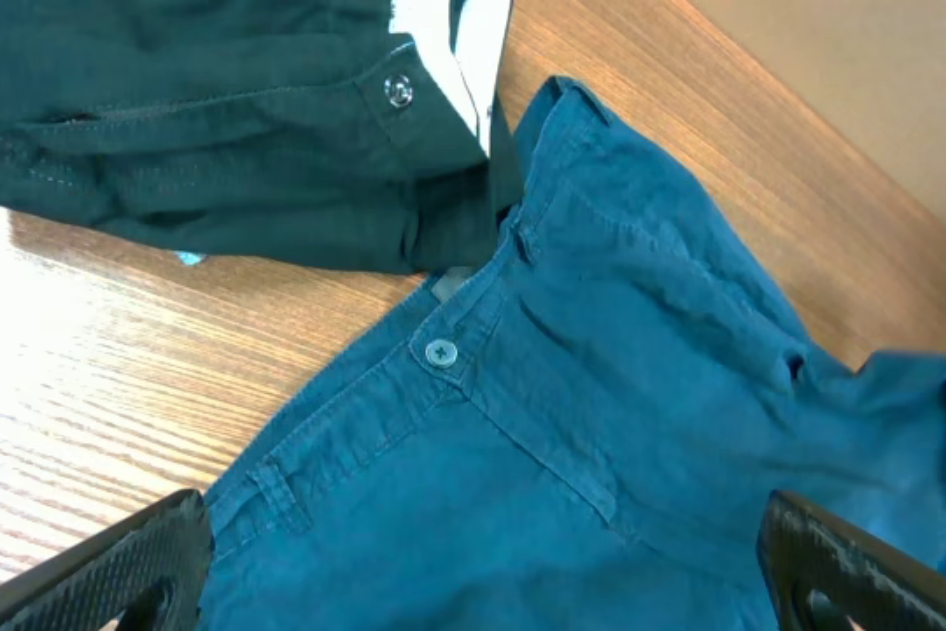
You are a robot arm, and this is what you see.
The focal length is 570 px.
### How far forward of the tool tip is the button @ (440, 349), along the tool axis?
roughly 21.0 cm

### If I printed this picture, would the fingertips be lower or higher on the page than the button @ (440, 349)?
lower

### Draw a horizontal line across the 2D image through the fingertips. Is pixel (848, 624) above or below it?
below

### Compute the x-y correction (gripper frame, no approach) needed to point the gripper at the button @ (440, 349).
2.8 cm left, 8.6 cm down

